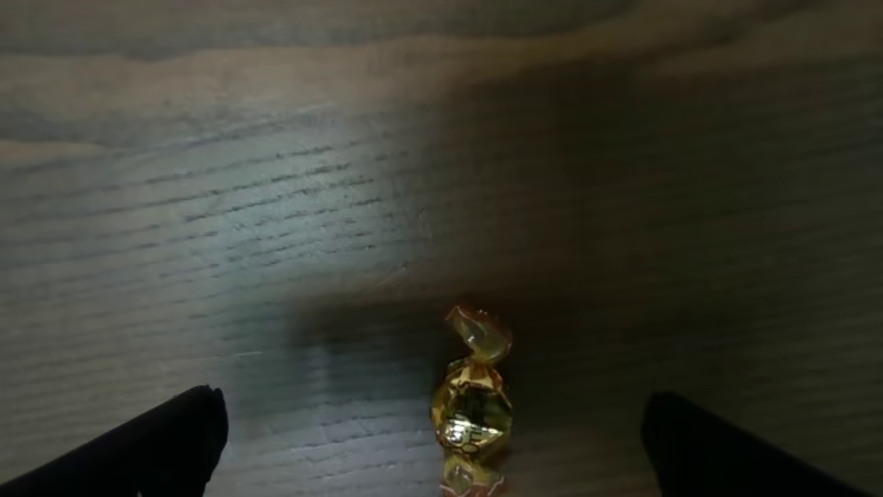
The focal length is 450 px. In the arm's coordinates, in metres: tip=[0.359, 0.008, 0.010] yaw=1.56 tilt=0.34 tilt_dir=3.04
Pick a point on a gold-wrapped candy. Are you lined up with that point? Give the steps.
Gold-wrapped candy: at (471, 401)
Where the gripper would land: (438, 348)
Gap right in the picture ≈ 0.008 m
Gap up in the picture ≈ -0.009 m
Picture right, in the arm's axes = (cos(yaw), sin(yaw)) = (cos(1.56), sin(1.56)) = (0.011, 1.000)
Picture up, in the arm's axes = (-sin(yaw), cos(yaw)) = (-1.000, 0.011)
Move = gap right × picture right + gap up × picture up = 0.008 × (0.011, 1.000) + (-0.009) × (-1.000, 0.011) = (0.009, 0.008) m
Target = tip + move = (0.359, 0.008) + (0.009, 0.008) = (0.368, 0.016) m
Distance to move = √(0.009² + 0.008²) = 0.012 m
Lined up (within 0.02 m)? 0.012 < 0.02, so yes
